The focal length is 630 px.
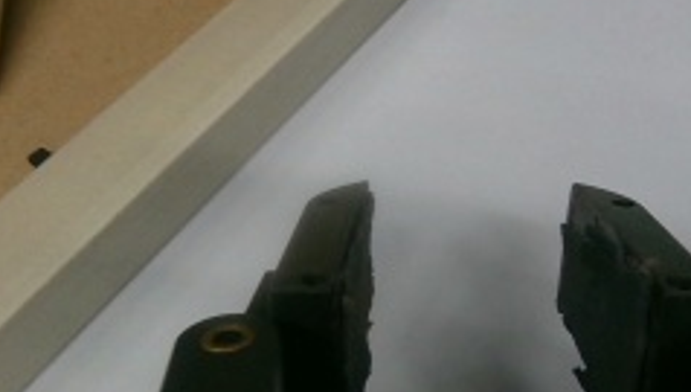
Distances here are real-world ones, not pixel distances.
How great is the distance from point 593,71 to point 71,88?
0.436 feet

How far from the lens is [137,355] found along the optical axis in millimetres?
131

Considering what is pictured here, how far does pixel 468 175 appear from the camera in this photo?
14.6 cm

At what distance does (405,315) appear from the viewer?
12.9 centimetres

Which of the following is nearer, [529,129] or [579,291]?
[579,291]

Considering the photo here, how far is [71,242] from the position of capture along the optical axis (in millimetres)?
128

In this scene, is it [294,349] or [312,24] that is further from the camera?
[312,24]

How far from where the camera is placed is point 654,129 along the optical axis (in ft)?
0.48

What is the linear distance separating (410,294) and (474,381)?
0.073 feet

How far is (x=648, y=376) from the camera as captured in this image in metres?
0.07

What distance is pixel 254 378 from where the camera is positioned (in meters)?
0.06

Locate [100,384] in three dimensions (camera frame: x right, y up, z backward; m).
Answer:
(-0.048, -0.037, -0.129)

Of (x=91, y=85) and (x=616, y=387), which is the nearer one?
(x=616, y=387)

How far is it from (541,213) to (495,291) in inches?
0.88

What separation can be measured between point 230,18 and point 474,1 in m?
0.07

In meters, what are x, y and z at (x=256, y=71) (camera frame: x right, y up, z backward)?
(-0.020, 0.028, -0.147)

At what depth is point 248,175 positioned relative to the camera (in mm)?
152

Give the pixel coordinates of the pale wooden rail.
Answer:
(155,166)
